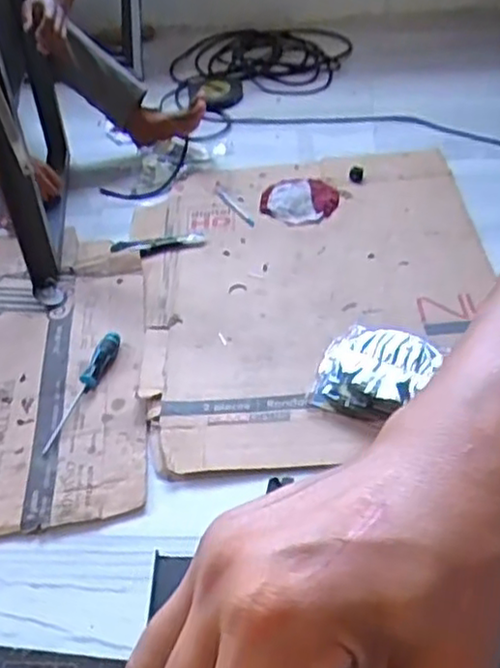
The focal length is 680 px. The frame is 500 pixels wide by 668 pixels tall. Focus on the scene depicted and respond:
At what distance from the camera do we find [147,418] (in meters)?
1.065

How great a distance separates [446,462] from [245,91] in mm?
1725

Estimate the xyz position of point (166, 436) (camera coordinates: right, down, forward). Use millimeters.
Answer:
(-127, 156, 1032)

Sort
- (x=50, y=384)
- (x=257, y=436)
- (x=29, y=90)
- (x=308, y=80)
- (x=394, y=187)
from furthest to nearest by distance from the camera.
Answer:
(x=308, y=80) > (x=29, y=90) > (x=394, y=187) > (x=50, y=384) > (x=257, y=436)

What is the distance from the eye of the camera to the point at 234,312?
1.232 m

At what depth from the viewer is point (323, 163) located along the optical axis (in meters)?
1.552

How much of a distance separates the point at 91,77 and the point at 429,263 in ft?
2.809

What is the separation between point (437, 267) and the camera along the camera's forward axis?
1.253 metres

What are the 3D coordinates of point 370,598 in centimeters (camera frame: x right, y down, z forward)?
(2.9, 6.4, 16.2)

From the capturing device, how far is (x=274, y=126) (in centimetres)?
170.7

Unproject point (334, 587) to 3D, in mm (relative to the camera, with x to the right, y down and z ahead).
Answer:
(20, 61, 161)

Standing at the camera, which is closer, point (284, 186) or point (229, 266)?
point (229, 266)

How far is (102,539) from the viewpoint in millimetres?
928

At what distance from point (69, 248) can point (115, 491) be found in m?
0.587

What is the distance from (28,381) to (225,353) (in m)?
0.336

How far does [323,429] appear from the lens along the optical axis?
1019 millimetres

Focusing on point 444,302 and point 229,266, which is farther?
point 229,266

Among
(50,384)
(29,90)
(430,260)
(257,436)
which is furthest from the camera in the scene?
(29,90)

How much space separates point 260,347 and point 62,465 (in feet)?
1.232

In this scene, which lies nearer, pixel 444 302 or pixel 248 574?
pixel 248 574

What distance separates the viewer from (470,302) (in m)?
1.174

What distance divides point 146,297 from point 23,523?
47.9 centimetres

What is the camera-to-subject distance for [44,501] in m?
0.966
